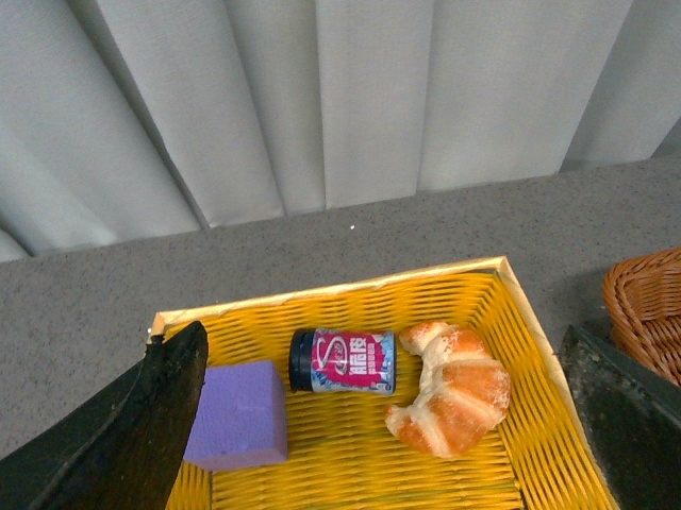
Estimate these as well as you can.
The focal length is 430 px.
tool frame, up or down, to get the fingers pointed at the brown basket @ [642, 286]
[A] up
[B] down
[B]
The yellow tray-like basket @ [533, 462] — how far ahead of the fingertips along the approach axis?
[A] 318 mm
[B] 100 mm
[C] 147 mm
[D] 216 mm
[B]
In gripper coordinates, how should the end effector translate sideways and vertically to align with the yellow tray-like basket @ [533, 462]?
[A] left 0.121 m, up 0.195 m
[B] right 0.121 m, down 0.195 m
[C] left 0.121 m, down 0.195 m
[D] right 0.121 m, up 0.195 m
[B]
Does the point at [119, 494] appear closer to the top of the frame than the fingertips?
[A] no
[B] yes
[A]
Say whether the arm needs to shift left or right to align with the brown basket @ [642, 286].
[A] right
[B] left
[A]
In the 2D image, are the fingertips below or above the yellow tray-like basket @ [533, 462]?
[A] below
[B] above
[B]
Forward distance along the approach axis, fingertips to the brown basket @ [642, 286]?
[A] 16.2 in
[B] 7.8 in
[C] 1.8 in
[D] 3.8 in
[B]
